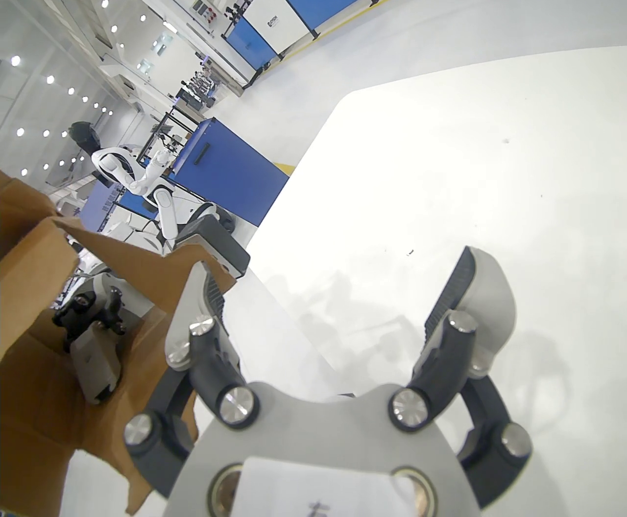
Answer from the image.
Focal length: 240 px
**Please estimate how far point (258, 124) lies from point (422, 209). Use centimeters.**
Approx. 408 cm

**Work out how far point (521, 23) is from the camera's viewpoint. Use centimeters.**
Approx. 123 cm

**how much deeper in the frame is point (142, 82) than point (516, 86)
Use centimeters.**
Approx. 458 cm

**Depth of point (422, 209) from the viewer, in centimeters?**
Approx. 37 cm

